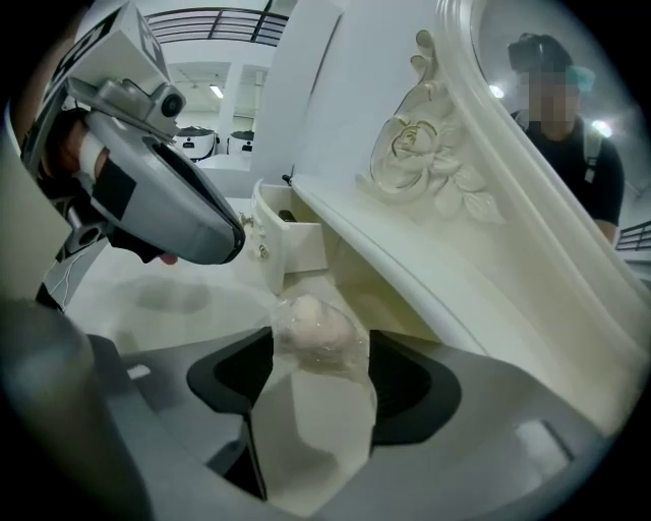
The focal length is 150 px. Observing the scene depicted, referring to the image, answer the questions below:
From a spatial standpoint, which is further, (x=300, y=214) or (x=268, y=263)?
(x=300, y=214)

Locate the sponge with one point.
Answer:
(310,322)

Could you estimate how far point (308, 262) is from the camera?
16.1cm

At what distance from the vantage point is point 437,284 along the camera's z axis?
0.229 feet

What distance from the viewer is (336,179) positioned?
1.395ft

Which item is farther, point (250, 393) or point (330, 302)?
point (330, 302)

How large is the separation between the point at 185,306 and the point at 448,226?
278 millimetres

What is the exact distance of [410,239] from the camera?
123mm

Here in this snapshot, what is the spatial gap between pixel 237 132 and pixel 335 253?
2649 mm

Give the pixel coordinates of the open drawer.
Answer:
(291, 240)

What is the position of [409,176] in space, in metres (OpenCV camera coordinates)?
(0.116, -0.108, 0.178)

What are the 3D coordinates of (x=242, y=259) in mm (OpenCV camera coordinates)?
(-99, 4, 177)

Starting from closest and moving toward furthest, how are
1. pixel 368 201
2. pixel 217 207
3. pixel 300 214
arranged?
1. pixel 217 207
2. pixel 368 201
3. pixel 300 214

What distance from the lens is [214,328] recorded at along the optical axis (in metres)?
0.104

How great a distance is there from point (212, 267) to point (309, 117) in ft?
2.775

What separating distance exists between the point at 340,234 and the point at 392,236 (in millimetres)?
40

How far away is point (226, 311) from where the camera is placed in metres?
0.120

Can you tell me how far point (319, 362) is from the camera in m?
0.106

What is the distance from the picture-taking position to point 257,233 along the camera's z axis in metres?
0.143
